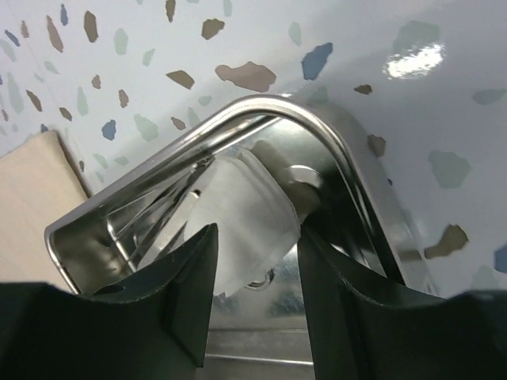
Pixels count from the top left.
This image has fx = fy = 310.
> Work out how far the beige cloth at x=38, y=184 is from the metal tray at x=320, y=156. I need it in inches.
10.5
